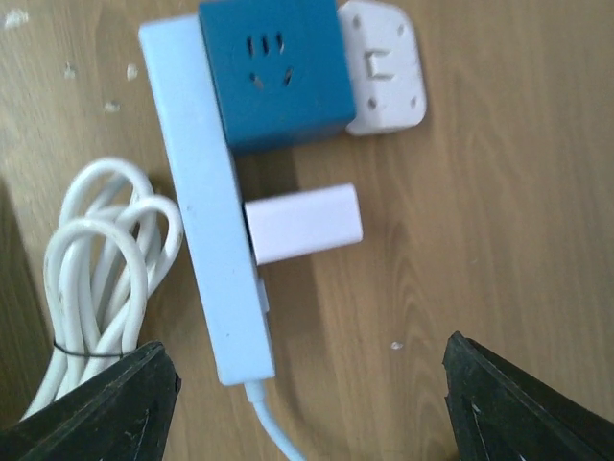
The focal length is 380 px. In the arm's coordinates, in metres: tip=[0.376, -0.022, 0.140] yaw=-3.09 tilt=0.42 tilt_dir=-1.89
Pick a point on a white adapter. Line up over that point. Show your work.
White adapter: pixel (382, 55)
Going straight down, the gripper lands at: (274, 273)
Offset right in the picture ≈ 0.054 m
Offset up in the picture ≈ 0.117 m
Picture right, in the arm's axes = (cos(yaw), sin(yaw)) = (cos(-3.09), sin(-3.09)) = (-0.999, -0.052)
Picture up, in the arm's axes = (-sin(yaw), cos(yaw)) = (0.052, -0.999)
Move = offset right × picture right + offset up × picture up = 0.054 × (-0.999, -0.052) + 0.117 × (0.052, -0.999) = (-0.048, -0.120) m
Target = tip + move = (0.376, -0.022) + (-0.048, -0.120) = (0.328, -0.142) m
Distance to move = √((-0.048)² + (-0.120)²) = 0.129 m
Lined up to begin with (within 0.02 m)? 0.129 ≥ 0.02, so no
